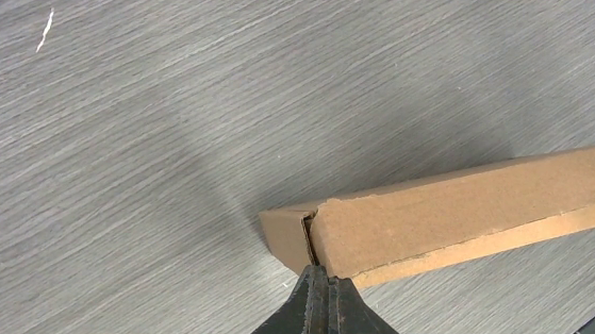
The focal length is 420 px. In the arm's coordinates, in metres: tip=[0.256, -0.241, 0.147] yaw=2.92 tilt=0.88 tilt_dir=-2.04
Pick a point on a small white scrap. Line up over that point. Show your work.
Small white scrap: at (50, 19)
Where the gripper would land: (282, 254)
Offset right in the picture ≈ -0.123 m
Offset up in the picture ≈ 0.131 m
Picture right, in the arm's axes = (cos(yaw), sin(yaw)) = (cos(2.92), sin(2.92)) = (-0.976, 0.220)
Picture up, in the arm's axes = (-sin(yaw), cos(yaw)) = (-0.220, -0.976)
Move = offset right × picture right + offset up × picture up = -0.123 × (-0.976, 0.220) + 0.131 × (-0.220, -0.976) = (0.091, -0.155) m
New position = tip + move = (0.256, -0.241) + (0.091, -0.155) = (0.347, -0.396) m
Length of the move = √(0.091² + (-0.155)²) = 0.180 m
Lined up before the move (within 0.02 m)? 0.180 ≥ 0.02, so no
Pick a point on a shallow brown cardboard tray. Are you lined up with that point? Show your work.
Shallow brown cardboard tray: at (372, 237)
Where the gripper would land: (282, 254)
Offset right in the picture ≈ 0.014 m
Offset up in the picture ≈ 0.014 m
Picture right, in the arm's axes = (cos(yaw), sin(yaw)) = (cos(2.92), sin(2.92)) = (-0.976, 0.220)
Picture up, in the arm's axes = (-sin(yaw), cos(yaw)) = (-0.220, -0.976)
Move = offset right × picture right + offset up × picture up = 0.014 × (-0.976, 0.220) + 0.014 × (-0.220, -0.976) = (-0.017, -0.011) m
New position = tip + move = (0.256, -0.241) + (-0.017, -0.011) = (0.239, -0.252) m
Length of the move = √((-0.017)² + (-0.011)²) = 0.02025 m
Lined up (within 0.02 m)? 0.02025 ≥ 0.02, so no
